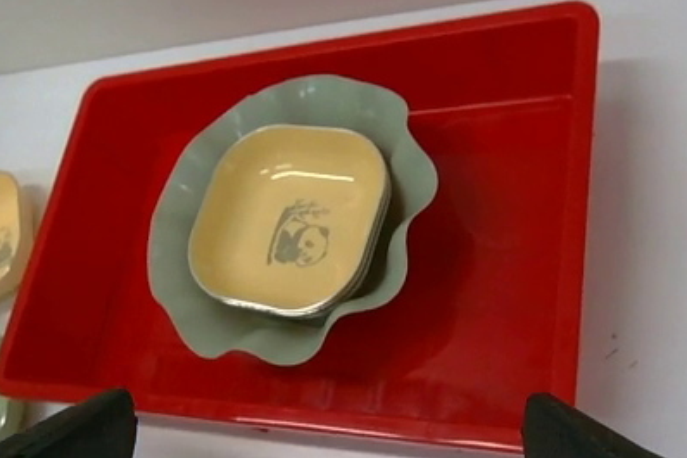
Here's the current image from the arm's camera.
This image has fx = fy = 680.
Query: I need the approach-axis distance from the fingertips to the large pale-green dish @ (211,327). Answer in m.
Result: 0.225 m or so.
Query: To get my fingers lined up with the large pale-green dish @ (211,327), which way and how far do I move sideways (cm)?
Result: It's 9.6 cm to the left.
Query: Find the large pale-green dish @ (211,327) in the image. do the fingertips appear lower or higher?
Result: In the image, the fingertips appear lower than the large pale-green dish @ (211,327).
